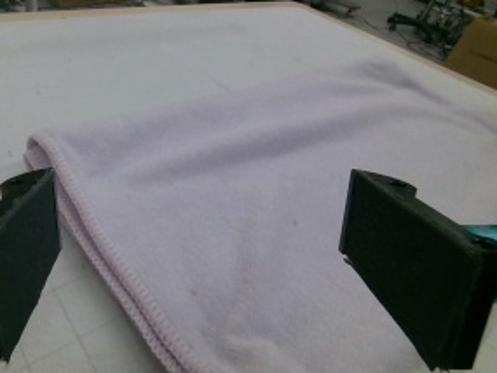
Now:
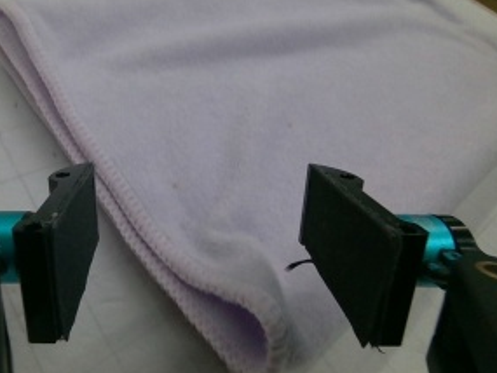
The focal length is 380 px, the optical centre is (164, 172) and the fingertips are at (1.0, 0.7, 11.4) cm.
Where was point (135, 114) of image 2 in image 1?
[155, 224]
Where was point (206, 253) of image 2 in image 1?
[226, 360]
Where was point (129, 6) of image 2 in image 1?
[145, 125]
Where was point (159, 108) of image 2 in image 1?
[175, 218]
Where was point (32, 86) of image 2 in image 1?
[63, 206]
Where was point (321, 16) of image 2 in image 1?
[317, 113]
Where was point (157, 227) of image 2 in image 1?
[180, 335]
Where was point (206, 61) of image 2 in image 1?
[216, 167]
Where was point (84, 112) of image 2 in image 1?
[109, 227]
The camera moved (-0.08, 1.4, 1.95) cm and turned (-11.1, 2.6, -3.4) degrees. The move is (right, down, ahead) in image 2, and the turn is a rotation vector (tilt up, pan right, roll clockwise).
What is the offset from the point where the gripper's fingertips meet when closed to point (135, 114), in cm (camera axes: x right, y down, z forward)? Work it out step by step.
In image 1: (155, 224)
Lens distortion: small
With the camera's turn undone = (155, 224) rotated by (11.1, -2.6, 3.4) degrees = (137, 149)
Parallax in y = 149 - 114 = 35 px
Pixels from centre = 149 - 172 = -23 px
Depth = (focal length * move down - pixels from centre * move ahead) / parallax = (380 * 1.4 - (-23) * 1.95) / 35 = (532 - (-44.85)) / 35 = 576.85 / 35 = 16.5 cm
Right of the camera = (x - centre x) * depth / focal length = (135 - 164) * 16.5 / 380 = -1.3 cm
Down from the camera = (y - centre y) * depth / focal length = (114 - 172) * 16.5 / 380 = -2.5 cm
From the fingertips = (right, down, depth) - fingertips = (-1.3, -2.5, 16.5) - (1.0, 0.7, 11.4) = (-2.3, -3.2, 5.1) cm
Is that point where the fingertips would close? no
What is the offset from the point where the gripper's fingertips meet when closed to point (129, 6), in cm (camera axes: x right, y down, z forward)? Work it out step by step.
In image 1: (145, 125)
Lens distortion: small
With the camera's turn undone = (145, 125) rotated by (11.1, -2.6, 3.4) degrees = (132, 46)
Parallax in y = 46 - 6 = 40 px
Pixels from centre = 46 - 172 = -126 px
Depth = (focal length * move down - pixels from centre * move ahead) / parallax = (380 * 1.4 - (-126) * 1.95) / 40 = (532 - (-245.7)) / 40 = 777.7 / 40 = 19.4 cm
Right of the camera = (x - centre x) * depth / focal length = (129 - 164) * 19.4 / 380 = -1.8 cm
Down from the camera = (y - centre y) * depth / focal length = (6 - 172) * 19.4 / 380 = -8.5 cm
From the fingertips = (right, down, depth) - fingertips = (-1.8, -8.5, 19.4) - (1.0, 0.7, 11.4) = (-2.8, -9.2, 8.0) cm
Is that point where the fingertips would close? no
